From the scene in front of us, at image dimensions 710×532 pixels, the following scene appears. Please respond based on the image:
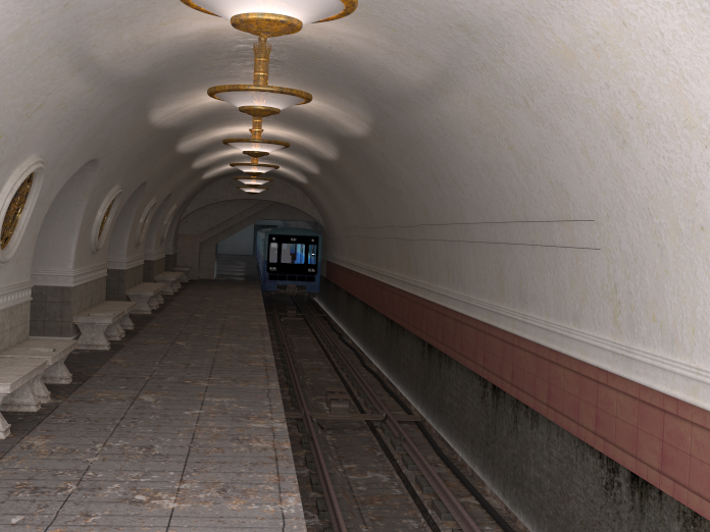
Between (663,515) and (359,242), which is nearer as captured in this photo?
(663,515)

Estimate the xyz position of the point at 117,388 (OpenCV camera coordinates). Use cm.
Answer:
(-284, 147, 1081)

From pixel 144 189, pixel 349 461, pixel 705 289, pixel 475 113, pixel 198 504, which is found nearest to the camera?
pixel 705 289

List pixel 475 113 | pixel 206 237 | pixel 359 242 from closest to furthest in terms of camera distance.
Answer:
1. pixel 475 113
2. pixel 359 242
3. pixel 206 237

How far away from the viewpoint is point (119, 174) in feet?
49.1

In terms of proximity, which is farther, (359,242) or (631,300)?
(359,242)

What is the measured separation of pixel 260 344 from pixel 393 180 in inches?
142

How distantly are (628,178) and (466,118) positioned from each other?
9.56ft

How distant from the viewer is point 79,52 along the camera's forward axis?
7.82 m

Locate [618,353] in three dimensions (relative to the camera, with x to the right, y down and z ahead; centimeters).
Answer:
(204, 67, 706)

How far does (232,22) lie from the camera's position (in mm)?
4937

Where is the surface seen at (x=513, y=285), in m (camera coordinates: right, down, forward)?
(1.73, 0.21, 9.89)

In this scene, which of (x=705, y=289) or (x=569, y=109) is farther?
(x=569, y=109)

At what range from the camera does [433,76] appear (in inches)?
341

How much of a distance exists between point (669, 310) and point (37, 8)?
4.86m

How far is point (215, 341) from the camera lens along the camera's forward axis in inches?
617

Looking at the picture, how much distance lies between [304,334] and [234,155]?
20.7 ft

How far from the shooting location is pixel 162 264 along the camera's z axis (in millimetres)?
28362

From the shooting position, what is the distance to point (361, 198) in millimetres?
19927

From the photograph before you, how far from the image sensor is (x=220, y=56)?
10367 millimetres

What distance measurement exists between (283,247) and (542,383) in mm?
25494

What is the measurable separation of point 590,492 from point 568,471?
21.0 inches

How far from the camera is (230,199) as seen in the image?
3241 cm
